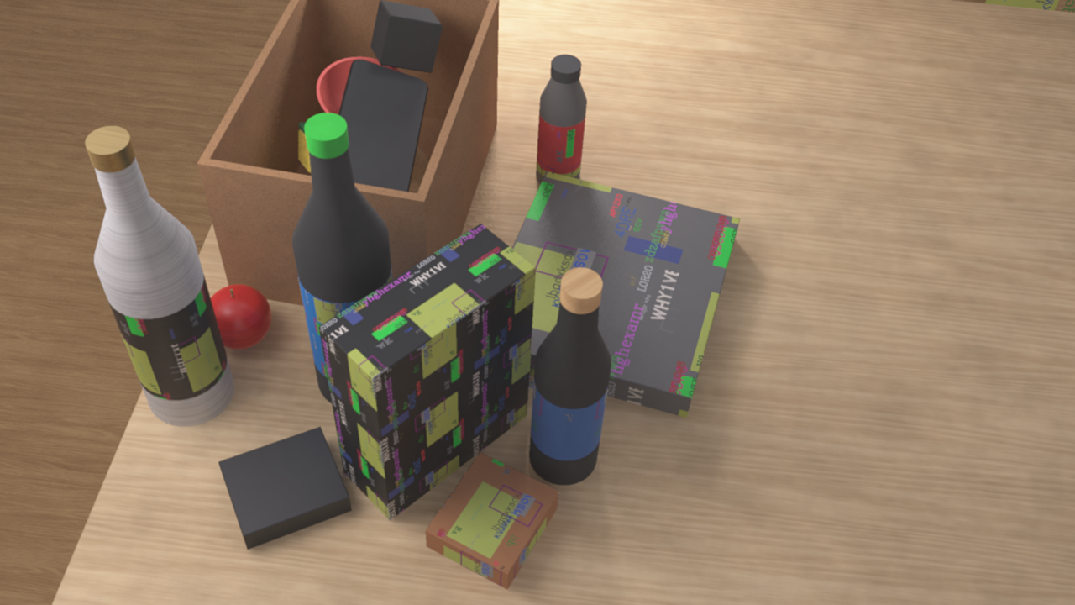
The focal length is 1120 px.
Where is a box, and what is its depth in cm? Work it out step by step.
Position in the image: (492, 519)
Endpoints: (463, 565), (520, 472)
Apparent span = sqrt((520 - 463)^2 + (565 - 472)^2) = 109 px
True span: about 9.0 cm
Distance from the camera = focal length * true span / apparent span = 1120 * 9.0 / 109 = 92.5 cm
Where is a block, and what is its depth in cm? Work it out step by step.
Position in the image: (406, 36)
Endpoints: (374, 31), (437, 42)
Apparent span = sqrt((437 - 374)^2 + (42 - 31)^2) = 64 px
True span: about 6.3 cm
Distance from the camera = focal length * true span / apparent span = 1120 * 6.3 / 64 = 110.2 cm
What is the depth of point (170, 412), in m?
0.972
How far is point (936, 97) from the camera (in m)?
1.327
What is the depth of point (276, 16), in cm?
251.6
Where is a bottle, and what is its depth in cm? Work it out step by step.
Position in the image: (570, 385)
Endpoints: (534, 370), (608, 381)
Apparent span = sqrt((608 - 534)^2 + (381 - 370)^2) = 75 px
True span: about 5.8 cm
Distance from the camera = focal length * true span / apparent span = 1120 * 5.8 / 75 = 86.6 cm
